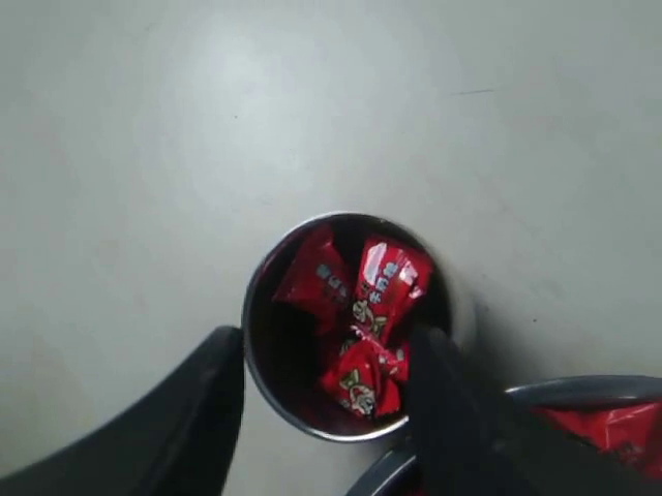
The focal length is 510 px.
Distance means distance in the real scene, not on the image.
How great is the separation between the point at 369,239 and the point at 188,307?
128mm

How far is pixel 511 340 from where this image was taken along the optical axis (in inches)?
8.14

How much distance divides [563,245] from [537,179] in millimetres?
29

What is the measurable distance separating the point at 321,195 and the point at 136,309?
0.367 feet

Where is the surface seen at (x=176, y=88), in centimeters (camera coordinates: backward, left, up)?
(-28.1, 8.4, 7.6)

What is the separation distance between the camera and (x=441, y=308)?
5.77 inches

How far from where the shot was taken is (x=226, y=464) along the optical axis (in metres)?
0.098

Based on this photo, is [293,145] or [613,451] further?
[293,145]

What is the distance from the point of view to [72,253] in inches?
11.00

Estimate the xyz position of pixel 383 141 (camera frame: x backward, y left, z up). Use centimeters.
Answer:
(-23.9, -2.5, 4.0)

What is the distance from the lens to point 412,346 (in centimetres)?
10.8

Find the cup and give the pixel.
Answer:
(462, 321)

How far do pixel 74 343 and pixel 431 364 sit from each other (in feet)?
0.759

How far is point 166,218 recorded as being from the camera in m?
0.267

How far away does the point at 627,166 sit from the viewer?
20.6 cm

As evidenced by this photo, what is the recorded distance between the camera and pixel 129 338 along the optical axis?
259 mm

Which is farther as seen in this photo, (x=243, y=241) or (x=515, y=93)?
(x=243, y=241)
